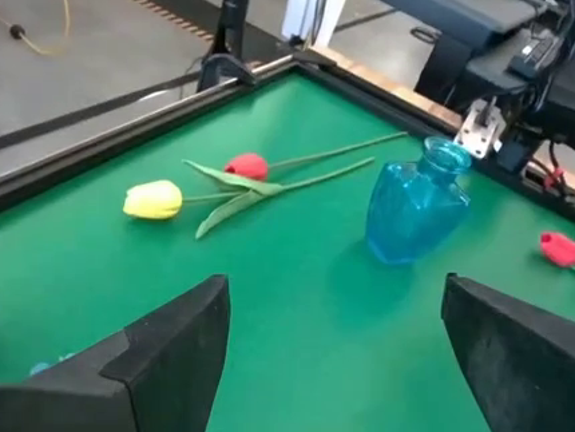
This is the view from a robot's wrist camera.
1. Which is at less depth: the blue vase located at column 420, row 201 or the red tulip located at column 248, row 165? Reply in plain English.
Pretty sure it's the blue vase.
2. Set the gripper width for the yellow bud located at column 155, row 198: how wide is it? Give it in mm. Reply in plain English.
It measures about 31 millimeters.
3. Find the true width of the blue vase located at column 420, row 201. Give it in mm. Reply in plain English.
I'd say 87 millimeters.
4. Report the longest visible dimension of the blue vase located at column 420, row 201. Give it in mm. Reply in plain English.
close to 129 millimeters
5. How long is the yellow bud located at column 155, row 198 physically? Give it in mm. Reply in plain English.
around 47 millimeters
